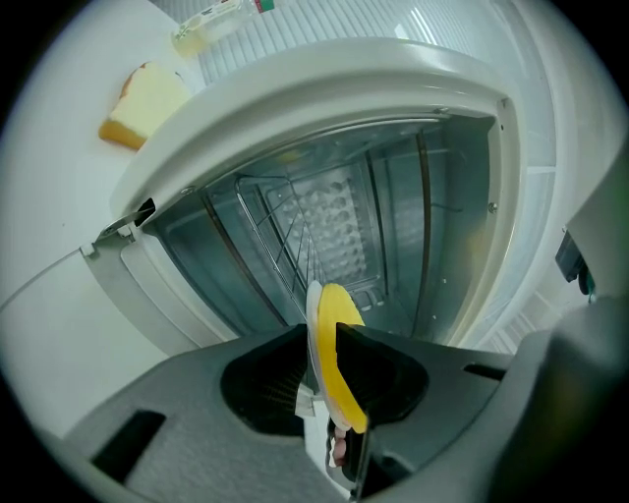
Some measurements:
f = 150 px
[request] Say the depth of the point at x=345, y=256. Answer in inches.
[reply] 14.1
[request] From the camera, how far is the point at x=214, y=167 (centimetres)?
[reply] 5.0
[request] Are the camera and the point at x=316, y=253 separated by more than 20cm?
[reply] Yes.
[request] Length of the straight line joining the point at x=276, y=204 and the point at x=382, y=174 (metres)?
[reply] 0.209
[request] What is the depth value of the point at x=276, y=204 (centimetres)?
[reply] 28.9
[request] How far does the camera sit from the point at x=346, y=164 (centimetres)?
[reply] 25.5
